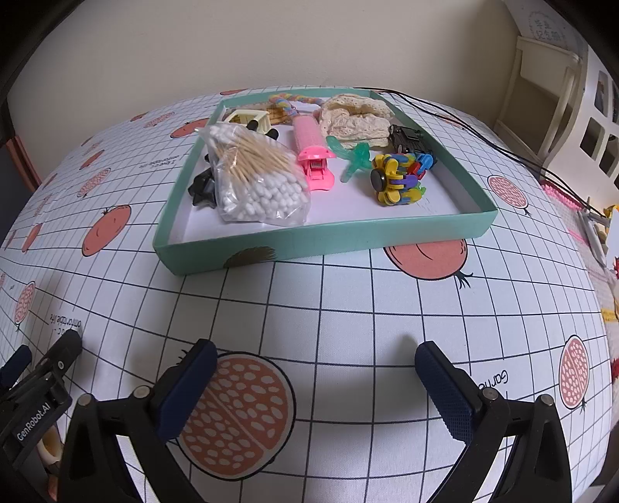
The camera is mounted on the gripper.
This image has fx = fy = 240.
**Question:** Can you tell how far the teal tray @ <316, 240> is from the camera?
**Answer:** 133 mm

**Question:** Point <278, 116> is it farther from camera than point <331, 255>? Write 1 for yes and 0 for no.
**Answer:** 1

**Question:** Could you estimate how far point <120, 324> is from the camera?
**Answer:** 118 mm

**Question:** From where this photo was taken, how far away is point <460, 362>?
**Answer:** 109 mm

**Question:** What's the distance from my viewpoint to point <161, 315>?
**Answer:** 124 mm

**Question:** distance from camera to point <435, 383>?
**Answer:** 83 mm

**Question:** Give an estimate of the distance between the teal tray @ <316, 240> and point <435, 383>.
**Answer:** 95 mm

